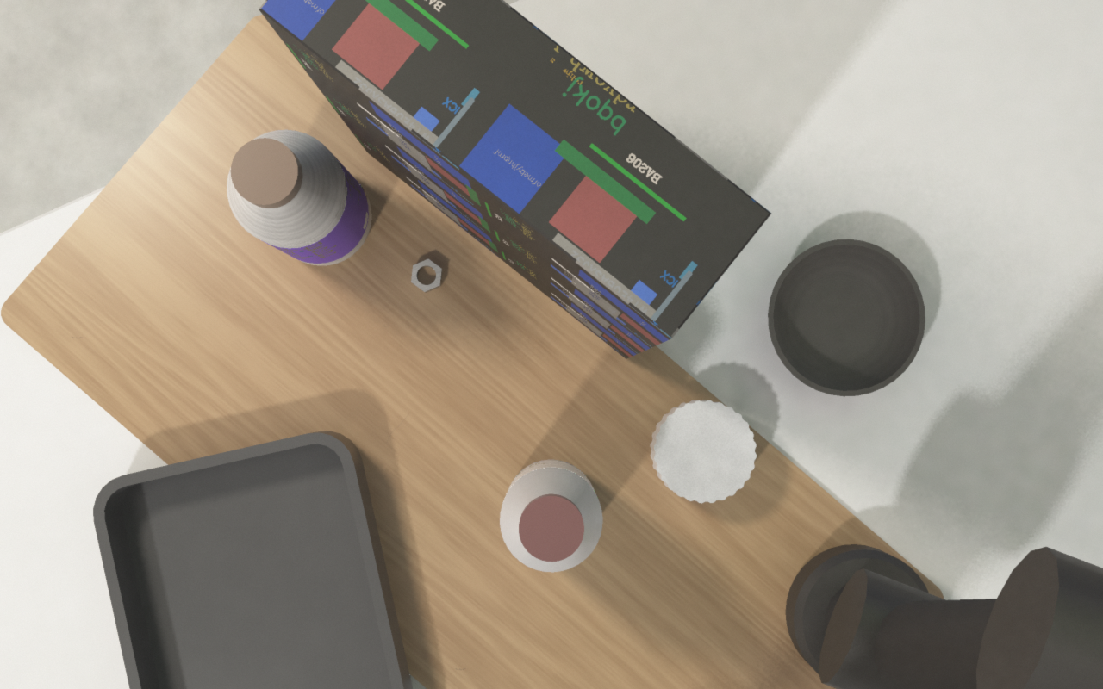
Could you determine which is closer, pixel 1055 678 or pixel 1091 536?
pixel 1055 678

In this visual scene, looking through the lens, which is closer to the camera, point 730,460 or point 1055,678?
point 1055,678

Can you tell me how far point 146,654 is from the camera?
31.24 inches

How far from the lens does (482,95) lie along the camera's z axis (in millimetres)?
509

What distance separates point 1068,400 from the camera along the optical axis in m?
0.816

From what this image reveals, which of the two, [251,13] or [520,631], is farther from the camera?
[251,13]

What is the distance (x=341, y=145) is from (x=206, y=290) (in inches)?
4.35

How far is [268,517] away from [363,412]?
0.255ft

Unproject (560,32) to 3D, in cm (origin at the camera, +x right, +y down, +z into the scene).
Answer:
(0.5, -17.6, 82.3)

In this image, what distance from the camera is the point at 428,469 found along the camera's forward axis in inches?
31.96

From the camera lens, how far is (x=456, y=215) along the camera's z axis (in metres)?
0.752

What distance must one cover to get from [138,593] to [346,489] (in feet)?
0.418

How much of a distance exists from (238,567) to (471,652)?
0.450 ft

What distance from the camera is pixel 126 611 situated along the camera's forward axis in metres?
0.777

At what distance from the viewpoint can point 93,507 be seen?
77.6 cm

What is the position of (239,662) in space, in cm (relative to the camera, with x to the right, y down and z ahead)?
(-17.2, 17.5, 80.5)

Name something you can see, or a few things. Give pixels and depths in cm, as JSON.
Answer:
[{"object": "box", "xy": [528, 155], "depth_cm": 50.9}, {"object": "bowl", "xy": [846, 317], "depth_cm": 81.4}]

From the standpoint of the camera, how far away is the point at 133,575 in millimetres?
802
